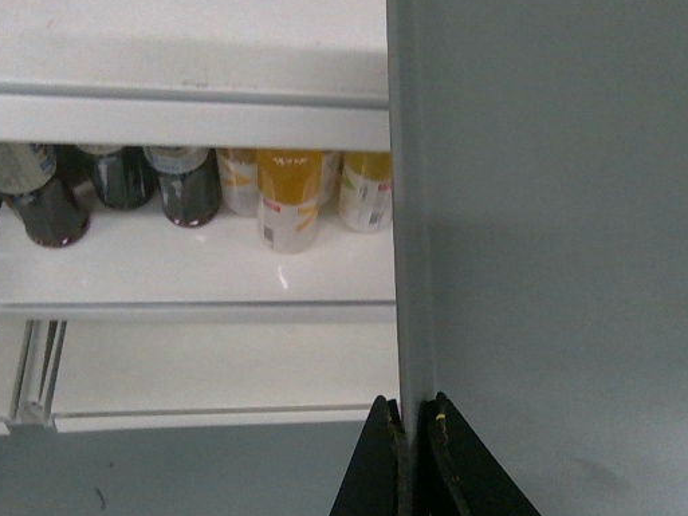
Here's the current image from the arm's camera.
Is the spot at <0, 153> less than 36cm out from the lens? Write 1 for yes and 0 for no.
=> 0
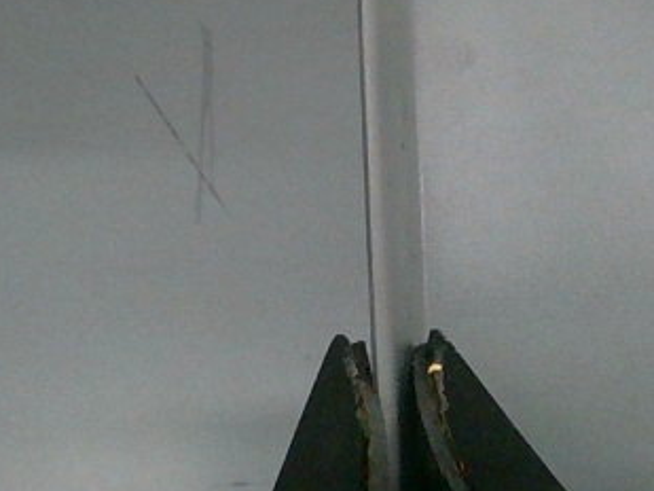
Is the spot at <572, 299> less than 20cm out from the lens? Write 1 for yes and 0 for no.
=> 1
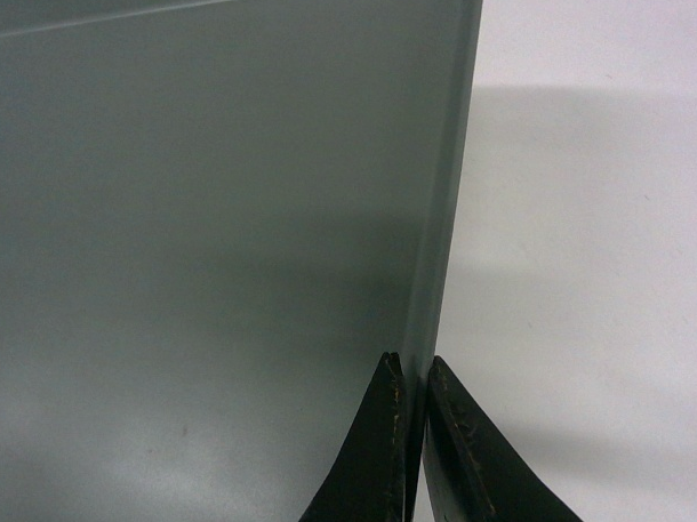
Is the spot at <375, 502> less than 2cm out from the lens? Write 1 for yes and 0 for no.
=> 0
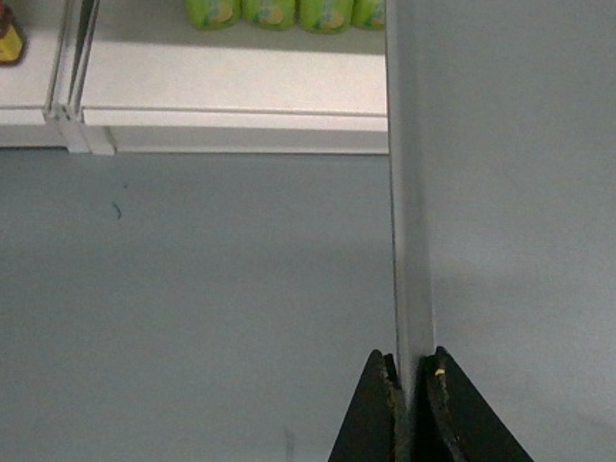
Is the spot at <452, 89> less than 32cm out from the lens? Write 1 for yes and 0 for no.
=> 1
